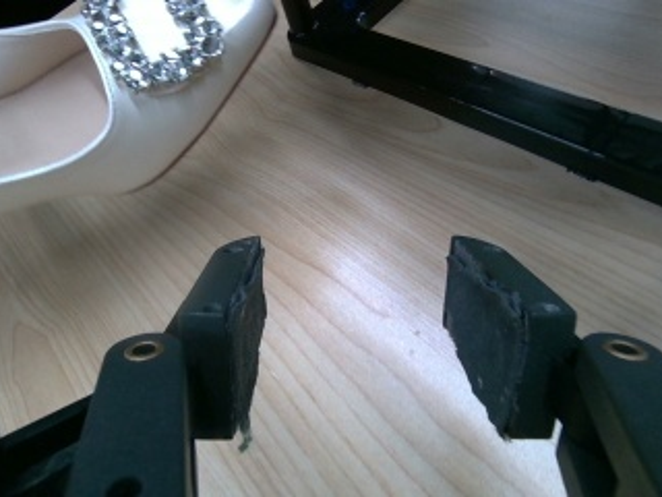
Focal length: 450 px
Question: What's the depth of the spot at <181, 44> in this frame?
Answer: The spot at <181, 44> sits about 161 mm away.

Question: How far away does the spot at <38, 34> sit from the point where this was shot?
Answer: Close to 175 mm.

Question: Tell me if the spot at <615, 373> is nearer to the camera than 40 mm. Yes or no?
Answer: no

